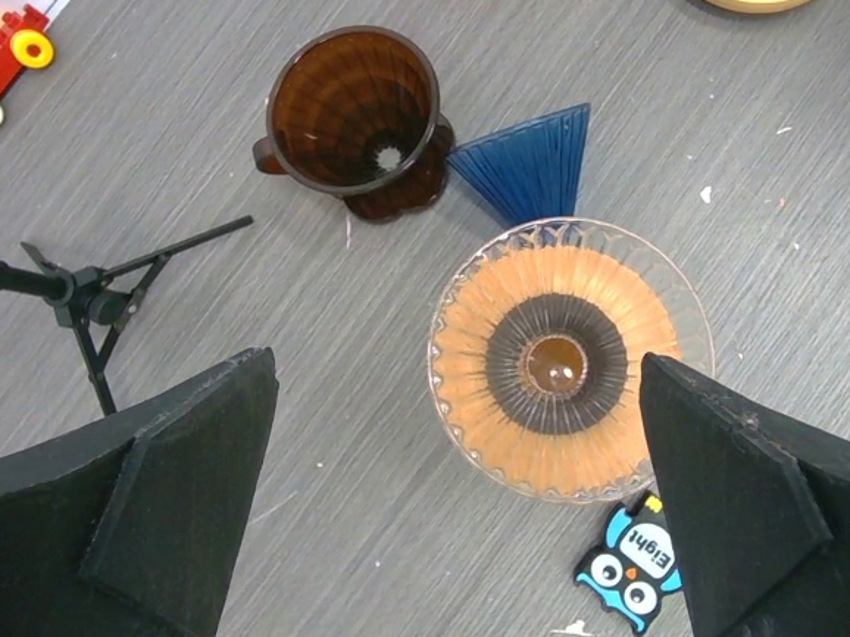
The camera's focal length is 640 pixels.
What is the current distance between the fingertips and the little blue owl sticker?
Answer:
Roughly 273 mm.
